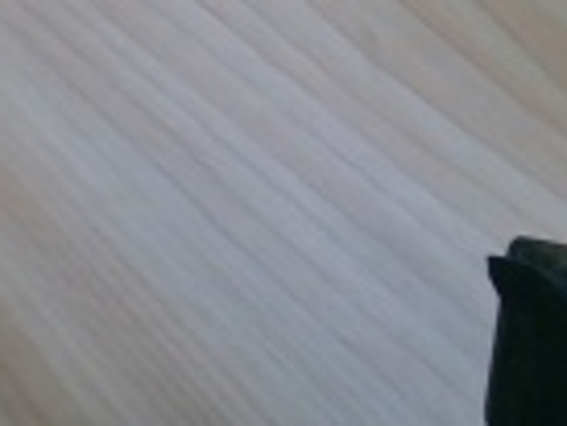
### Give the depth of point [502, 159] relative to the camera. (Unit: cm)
17.0 centimetres

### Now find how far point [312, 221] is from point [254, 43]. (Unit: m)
0.035 metres

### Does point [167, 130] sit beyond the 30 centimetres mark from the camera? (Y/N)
N

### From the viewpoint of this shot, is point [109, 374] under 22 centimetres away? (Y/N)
Y

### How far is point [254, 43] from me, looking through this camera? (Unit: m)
0.167 metres

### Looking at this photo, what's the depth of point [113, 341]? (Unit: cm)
14.2 centimetres

